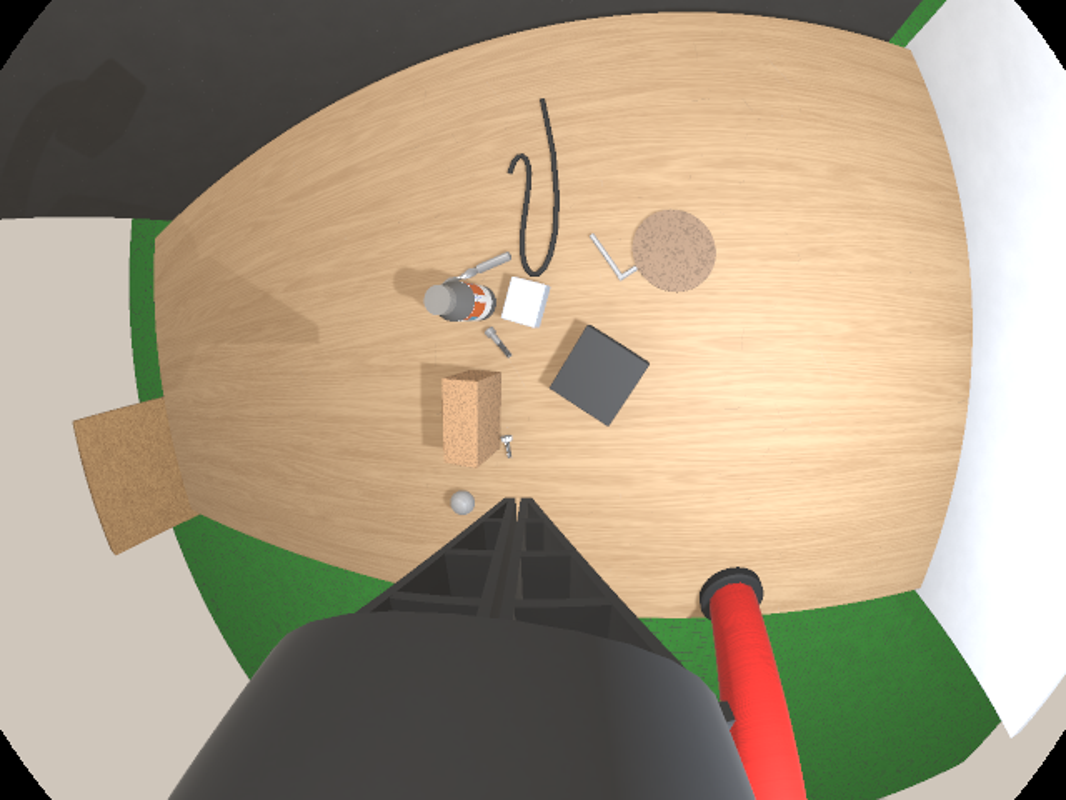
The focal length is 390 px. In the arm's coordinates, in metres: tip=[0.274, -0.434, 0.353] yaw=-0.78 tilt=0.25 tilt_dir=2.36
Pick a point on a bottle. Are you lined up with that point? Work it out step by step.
Bottle: pixel (460, 302)
Where the gripper would land: (599, 388)
Offset right in the picture ≈ -0.132 m
Offset up in the picture ≈ 0.093 m
Picture right, in the arm's axes = (cos(yaw), sin(yaw)) = (cos(-0.78), sin(-0.78)) = (0.711, -0.703)
Picture up, in the arm's axes = (-sin(yaw), cos(yaw)) = (0.703, 0.711)
Move = offset right × picture right + offset up × picture up = -0.132 × (0.711, -0.703) + 0.093 × (0.703, 0.711) = (-0.028, 0.159) m
Target = tip + move = (0.274, -0.434) + (-0.028, 0.159) = (0.246, -0.275) m
Distance to move = √((-0.028)² + 0.159²) = 0.161 m
Lined up (within 0.02 m)? 0.161 ≥ 0.02, so no
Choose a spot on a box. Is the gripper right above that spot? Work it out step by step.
Box: pixel (598, 375)
Where the gripper would land: (599, 388)
Offset right in the picture ≈ -0.001 m
Offset up in the picture ≈ 0.013 m
Picture right, in the arm's axes = (cos(yaw), sin(yaw)) = (cos(-0.78), sin(-0.78)) = (0.711, -0.703)
Picture up, in the arm's axes = (-sin(yaw), cos(yaw)) = (0.703, 0.711)
Move = offset right × picture right + offset up × picture up = -0.001 × (0.711, -0.703) + 0.013 × (0.703, 0.711) = (0.008, 0.010) m
Target = tip + move = (0.274, -0.434) + (0.008, 0.010) = (0.282, -0.424) m
Distance to move = √(0.008² + 0.010²) = 0.013 m
Lined up (within 0.02 m)? 0.013 < 0.02, so yes
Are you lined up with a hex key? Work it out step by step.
Hex key: pixel (610, 262)
Where the gripper would land: (599, 388)
Offset right in the picture ≈ 0.011 m
Offset up in the picture ≈ 0.137 m
Picture right, in the arm's axes = (cos(yaw), sin(yaw)) = (cos(-0.78), sin(-0.78)) = (0.711, -0.703)
Picture up, in the arm's axes = (-sin(yaw), cos(yaw)) = (0.703, 0.711)
Move = offset right × picture right + offset up × picture up = 0.011 × (0.711, -0.703) + 0.137 × (0.703, 0.711) = (0.104, 0.090) m
Target = tip + move = (0.274, -0.434) + (0.104, 0.090) = (0.378, -0.344) m
Distance to move = √(0.104² + 0.090²) = 0.138 m
Lined up (within 0.02 m)? 0.138 ≥ 0.02, so no
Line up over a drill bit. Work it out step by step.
Drill bit: pixel (483, 267)
Where the gripper would land: (599, 388)
Offset right in the picture ≈ -0.136 m
Offset up in the picture ≈ 0.138 m
Picture right, in the arm's axes = (cos(yaw), sin(yaw)) = (cos(-0.78), sin(-0.78)) = (0.711, -0.703)
Picture up, in the arm's axes = (-sin(yaw), cos(yaw)) = (0.703, 0.711)
Move = offset right × picture right + offset up × picture up = -0.136 × (0.711, -0.703) + 0.138 × (0.703, 0.711) = (0.000, 0.194) m
Target = tip + move = (0.274, -0.434) + (0.000, 0.194) = (0.274, -0.240) m
Distance to move = √(0.000² + 0.194²) = 0.194 m
Lined up before moving (within 0.02 m)? 0.194 ≥ 0.02, so no
